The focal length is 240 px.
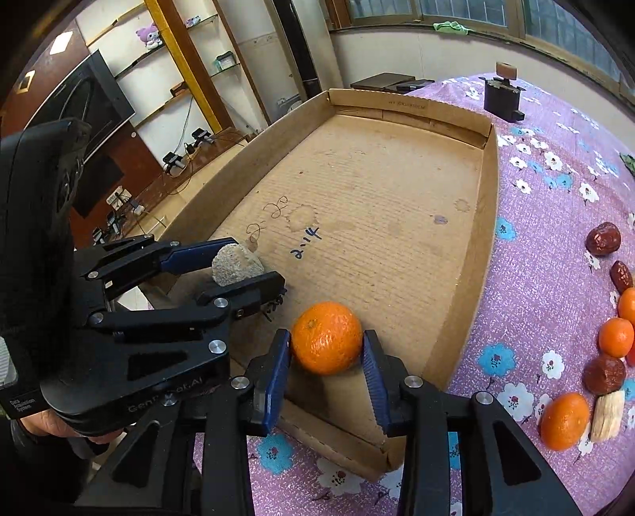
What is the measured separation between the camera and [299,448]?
4.20 inches

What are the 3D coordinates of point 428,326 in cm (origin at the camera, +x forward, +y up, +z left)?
(12.8, -3.0, -5.9)

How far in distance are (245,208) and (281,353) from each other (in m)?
0.151

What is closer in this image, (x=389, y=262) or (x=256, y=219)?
(x=389, y=262)

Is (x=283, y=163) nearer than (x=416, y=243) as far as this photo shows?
No

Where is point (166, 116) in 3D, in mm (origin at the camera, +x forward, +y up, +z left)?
(1243, 1156, 1165)

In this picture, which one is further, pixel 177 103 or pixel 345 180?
pixel 177 103

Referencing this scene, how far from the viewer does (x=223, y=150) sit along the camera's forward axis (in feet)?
4.720

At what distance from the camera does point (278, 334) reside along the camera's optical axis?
0.368 ft

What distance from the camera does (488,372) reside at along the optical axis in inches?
4.19

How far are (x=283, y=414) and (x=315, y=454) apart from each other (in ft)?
0.137

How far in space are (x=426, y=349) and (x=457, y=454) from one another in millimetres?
65

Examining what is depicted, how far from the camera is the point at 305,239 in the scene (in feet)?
0.564

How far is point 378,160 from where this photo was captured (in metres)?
0.205

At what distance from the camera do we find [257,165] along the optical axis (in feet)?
0.704

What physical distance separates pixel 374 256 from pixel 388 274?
1.6 cm

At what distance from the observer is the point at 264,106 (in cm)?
155.2

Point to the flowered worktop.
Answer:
(556, 246)

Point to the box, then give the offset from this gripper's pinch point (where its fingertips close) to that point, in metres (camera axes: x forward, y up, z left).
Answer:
[490, 191], offset (0.012, 0.097, -0.121)
